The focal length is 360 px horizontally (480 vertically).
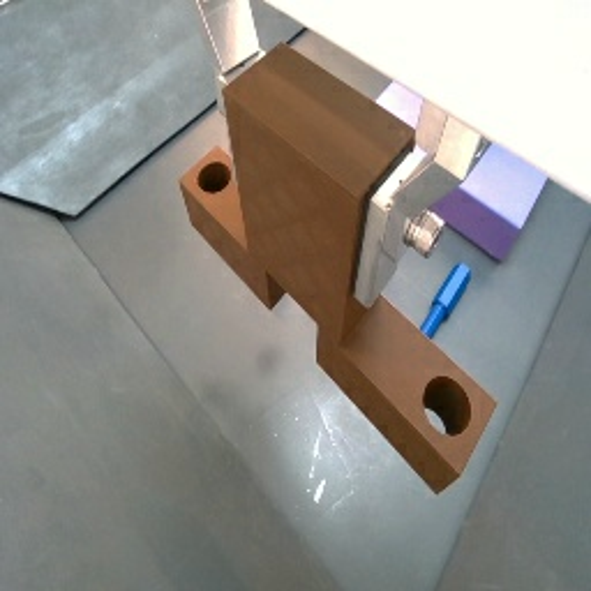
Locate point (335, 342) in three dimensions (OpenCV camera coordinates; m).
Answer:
(0.021, 0.016, 0.158)

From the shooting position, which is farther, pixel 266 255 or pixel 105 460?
pixel 105 460

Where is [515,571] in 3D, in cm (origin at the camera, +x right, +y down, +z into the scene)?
(18.1, 16.5, 28.4)

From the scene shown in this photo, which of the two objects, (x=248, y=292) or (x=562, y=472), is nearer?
(x=562, y=472)

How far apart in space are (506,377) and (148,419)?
0.38 metres

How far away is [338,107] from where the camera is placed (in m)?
0.12

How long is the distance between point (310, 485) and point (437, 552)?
0.410 ft

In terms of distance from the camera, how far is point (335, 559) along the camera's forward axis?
33.1cm

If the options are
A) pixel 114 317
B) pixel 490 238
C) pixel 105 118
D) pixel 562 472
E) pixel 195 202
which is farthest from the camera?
pixel 105 118

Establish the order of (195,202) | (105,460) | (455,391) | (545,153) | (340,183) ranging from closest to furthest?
(545,153), (340,183), (455,391), (195,202), (105,460)

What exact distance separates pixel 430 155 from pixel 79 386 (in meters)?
0.33

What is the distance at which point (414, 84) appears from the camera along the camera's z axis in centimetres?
7.3

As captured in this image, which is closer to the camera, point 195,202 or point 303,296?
point 303,296

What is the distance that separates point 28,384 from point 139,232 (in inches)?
9.33

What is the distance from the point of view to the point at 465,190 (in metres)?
0.44

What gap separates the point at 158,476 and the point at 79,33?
467 millimetres

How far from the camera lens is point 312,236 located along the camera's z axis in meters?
0.13

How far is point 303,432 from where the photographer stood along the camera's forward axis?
1.244 ft

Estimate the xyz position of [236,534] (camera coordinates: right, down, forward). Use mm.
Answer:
(-43, 149, 296)

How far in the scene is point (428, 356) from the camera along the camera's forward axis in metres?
0.16

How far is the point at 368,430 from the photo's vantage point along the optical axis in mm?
379

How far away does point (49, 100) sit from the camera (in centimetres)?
47.7

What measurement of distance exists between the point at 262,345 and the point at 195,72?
37.1cm
